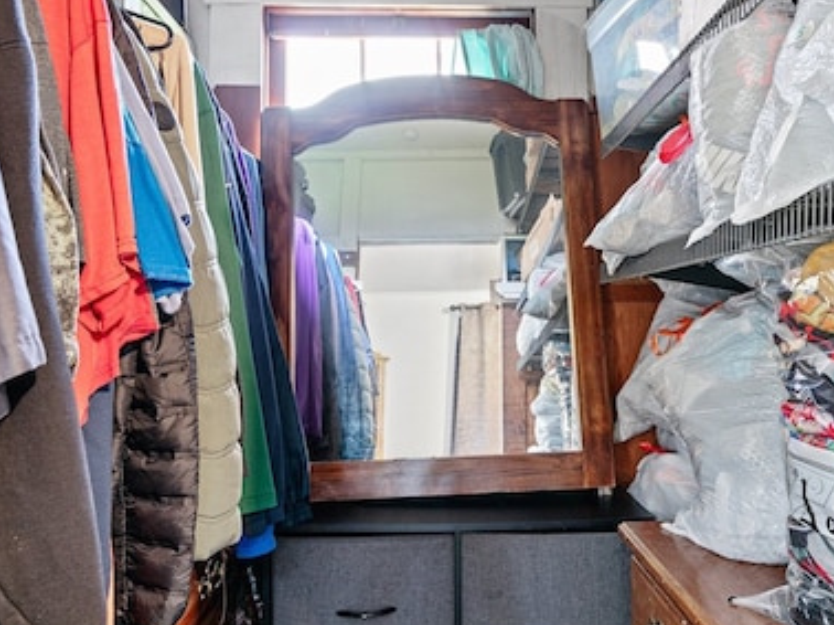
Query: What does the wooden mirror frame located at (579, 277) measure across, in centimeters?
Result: 89.9 cm
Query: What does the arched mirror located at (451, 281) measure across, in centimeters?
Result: 89.5 cm
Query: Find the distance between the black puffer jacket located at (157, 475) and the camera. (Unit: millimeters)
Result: 1259 mm
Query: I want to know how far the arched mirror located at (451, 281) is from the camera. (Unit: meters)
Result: 2.315 m
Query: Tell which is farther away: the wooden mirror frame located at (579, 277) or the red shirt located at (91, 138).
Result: the wooden mirror frame
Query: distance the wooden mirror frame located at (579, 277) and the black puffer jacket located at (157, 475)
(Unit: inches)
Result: 51.6 in
